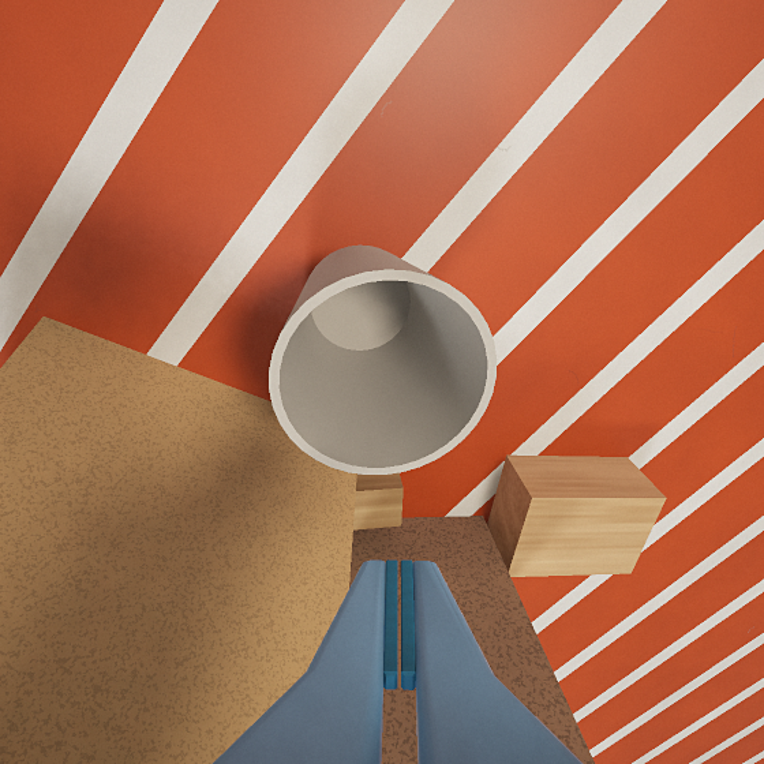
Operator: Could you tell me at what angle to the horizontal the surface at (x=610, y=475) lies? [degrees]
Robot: 90
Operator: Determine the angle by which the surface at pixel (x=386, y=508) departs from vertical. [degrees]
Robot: 90
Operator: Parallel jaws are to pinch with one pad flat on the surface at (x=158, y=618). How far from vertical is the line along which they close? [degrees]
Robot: 71
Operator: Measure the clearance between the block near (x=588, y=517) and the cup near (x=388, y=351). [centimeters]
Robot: 9
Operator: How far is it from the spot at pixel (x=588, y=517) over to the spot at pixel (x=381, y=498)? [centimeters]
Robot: 11
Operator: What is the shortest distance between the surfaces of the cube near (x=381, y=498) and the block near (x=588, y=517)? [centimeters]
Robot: 6
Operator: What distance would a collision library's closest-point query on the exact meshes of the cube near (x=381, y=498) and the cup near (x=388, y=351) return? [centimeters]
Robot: 6
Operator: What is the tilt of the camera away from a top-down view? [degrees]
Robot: 29
